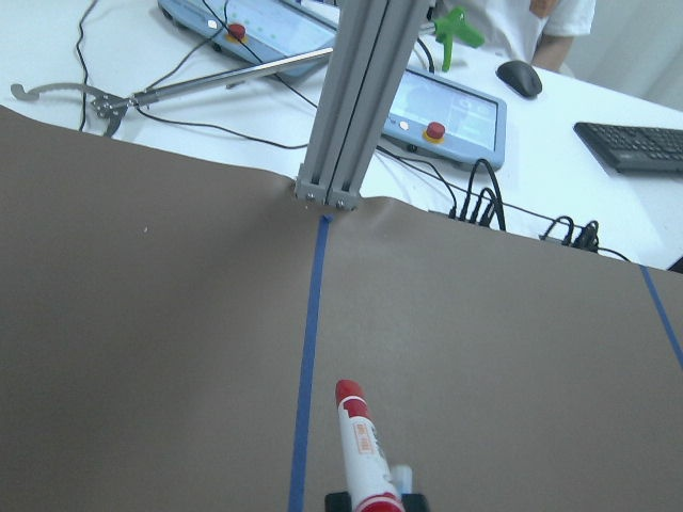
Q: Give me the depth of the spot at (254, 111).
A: 77.9 cm
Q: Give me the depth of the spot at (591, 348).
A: 50.3 cm
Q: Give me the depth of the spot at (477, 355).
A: 46.0 cm
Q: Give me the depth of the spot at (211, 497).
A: 32.9 cm
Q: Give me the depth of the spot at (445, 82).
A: 92.4 cm
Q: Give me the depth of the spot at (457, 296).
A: 50.0 cm
